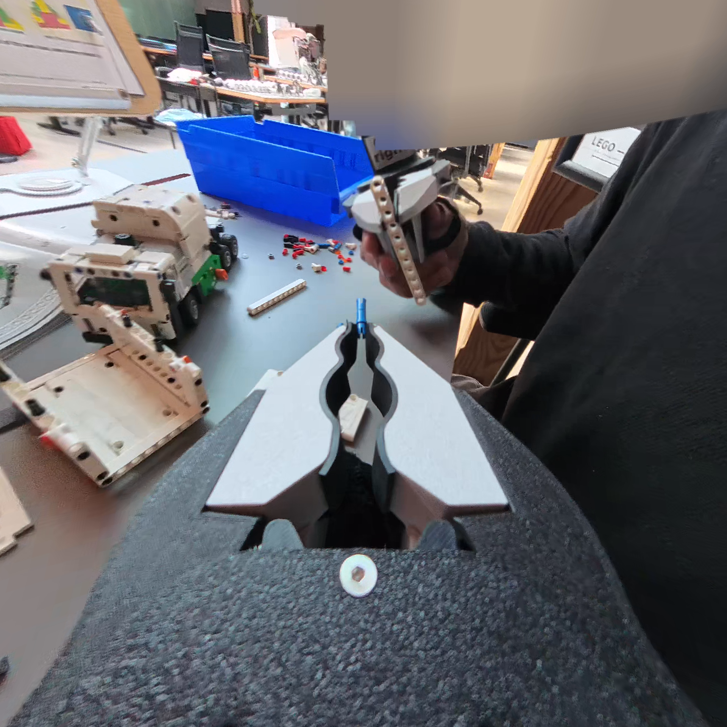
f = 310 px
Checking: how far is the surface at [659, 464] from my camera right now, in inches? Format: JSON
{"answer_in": 7}
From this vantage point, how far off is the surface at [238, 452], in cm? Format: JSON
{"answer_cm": 8}
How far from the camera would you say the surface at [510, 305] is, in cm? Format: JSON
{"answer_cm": 39}
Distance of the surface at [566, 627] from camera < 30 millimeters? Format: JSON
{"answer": false}
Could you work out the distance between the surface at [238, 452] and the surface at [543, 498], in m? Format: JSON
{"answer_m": 0.07}
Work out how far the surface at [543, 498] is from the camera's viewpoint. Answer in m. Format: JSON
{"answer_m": 0.07}
